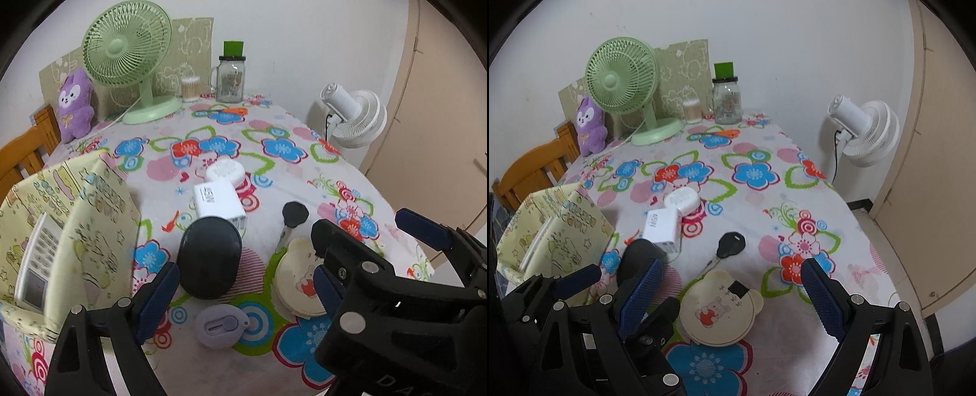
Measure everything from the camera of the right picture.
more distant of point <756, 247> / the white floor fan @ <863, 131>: the white floor fan @ <863, 131>
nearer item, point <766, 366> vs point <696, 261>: point <766, 366>
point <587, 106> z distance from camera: 43 cm
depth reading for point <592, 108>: 43 cm
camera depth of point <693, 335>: 14 cm
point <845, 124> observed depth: 53 cm
